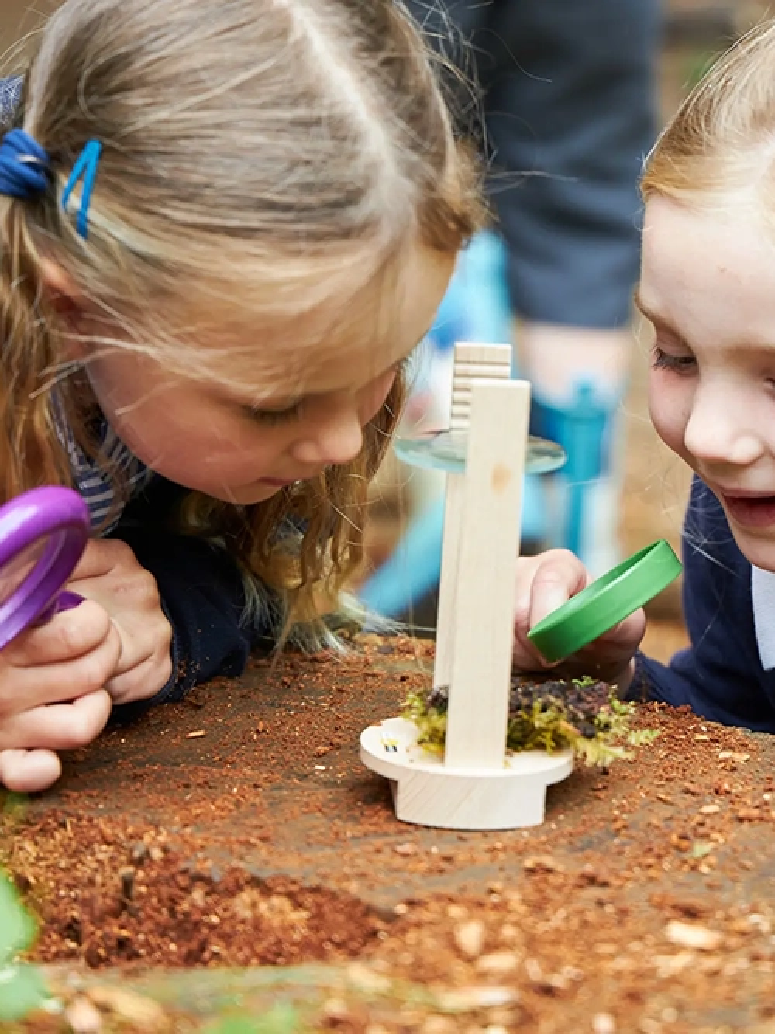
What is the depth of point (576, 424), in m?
2.721
